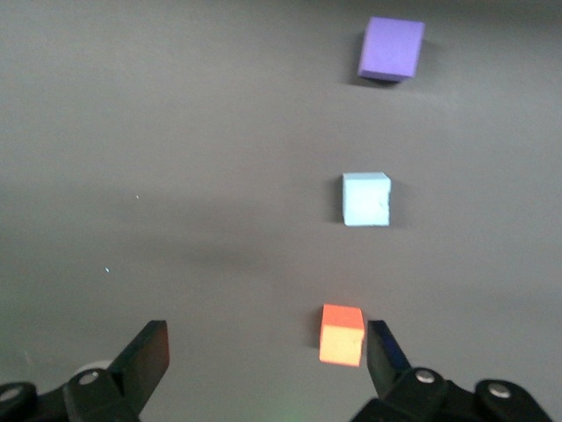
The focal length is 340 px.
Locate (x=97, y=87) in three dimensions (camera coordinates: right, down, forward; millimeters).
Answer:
(-284, -190, 514)

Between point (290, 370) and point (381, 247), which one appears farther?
point (290, 370)

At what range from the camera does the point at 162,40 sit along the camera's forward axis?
0.486 m

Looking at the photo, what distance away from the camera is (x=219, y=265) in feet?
1.855

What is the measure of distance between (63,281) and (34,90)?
1.071 feet

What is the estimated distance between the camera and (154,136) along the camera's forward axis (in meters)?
0.523

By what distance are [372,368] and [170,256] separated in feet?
1.605

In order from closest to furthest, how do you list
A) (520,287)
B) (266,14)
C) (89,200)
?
(266,14)
(520,287)
(89,200)

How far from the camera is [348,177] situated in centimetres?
47.8

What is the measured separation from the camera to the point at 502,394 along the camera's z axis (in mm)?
94

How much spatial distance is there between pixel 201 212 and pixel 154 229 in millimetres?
90

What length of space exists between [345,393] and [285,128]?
469 mm

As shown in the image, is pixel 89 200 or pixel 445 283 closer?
pixel 445 283

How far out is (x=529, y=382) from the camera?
555 millimetres

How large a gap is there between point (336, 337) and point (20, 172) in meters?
0.583

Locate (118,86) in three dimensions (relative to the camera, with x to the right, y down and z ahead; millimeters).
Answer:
(-248, -190, 509)

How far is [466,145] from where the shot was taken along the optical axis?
1.556 feet

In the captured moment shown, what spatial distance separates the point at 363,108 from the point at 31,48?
0.506m

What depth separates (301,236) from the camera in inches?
21.12

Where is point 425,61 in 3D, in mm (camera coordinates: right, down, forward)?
(191, -203, 453)

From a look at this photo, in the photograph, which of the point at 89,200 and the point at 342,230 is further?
the point at 89,200

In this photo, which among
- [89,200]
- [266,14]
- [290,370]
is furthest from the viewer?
[290,370]

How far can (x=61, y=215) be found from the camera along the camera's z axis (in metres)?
0.577
